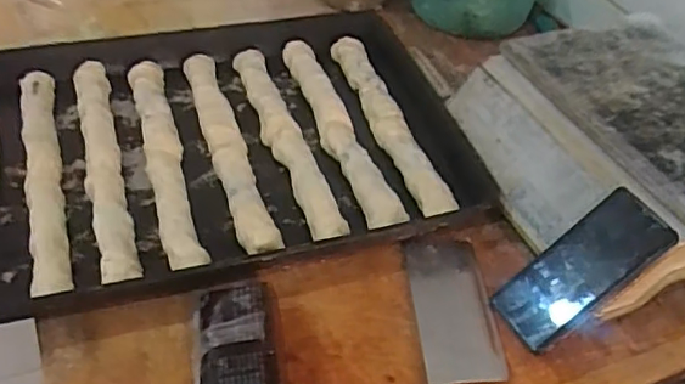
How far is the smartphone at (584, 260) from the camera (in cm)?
63.5
